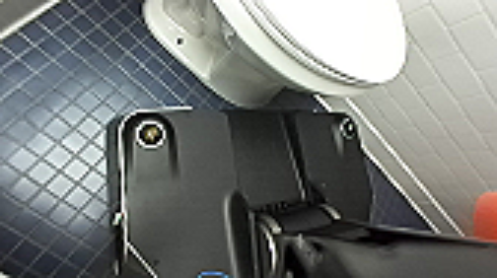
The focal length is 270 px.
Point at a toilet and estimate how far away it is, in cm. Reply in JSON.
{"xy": [258, 45], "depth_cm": 49.9}
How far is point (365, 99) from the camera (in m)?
1.02
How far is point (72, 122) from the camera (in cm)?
68.7
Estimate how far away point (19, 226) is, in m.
0.61
